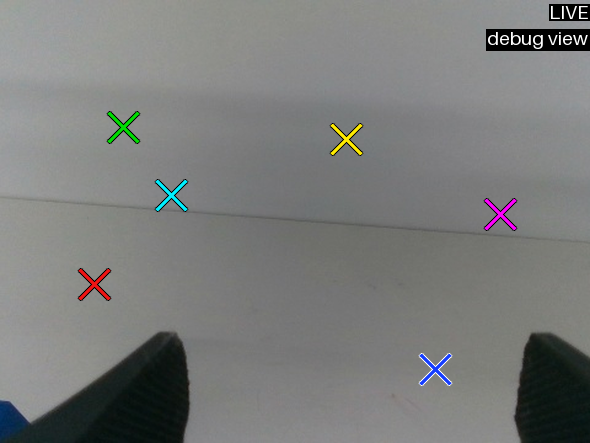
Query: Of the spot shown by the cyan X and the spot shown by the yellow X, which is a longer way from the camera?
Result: spot shown by the cyan X
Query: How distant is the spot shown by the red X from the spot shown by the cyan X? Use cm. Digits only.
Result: 14.2
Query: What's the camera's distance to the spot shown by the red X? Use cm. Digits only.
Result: 64.4
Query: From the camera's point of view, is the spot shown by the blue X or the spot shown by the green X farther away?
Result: spot shown by the green X
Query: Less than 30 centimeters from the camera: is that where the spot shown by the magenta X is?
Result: no
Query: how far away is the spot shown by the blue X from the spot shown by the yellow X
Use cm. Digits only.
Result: 25.3
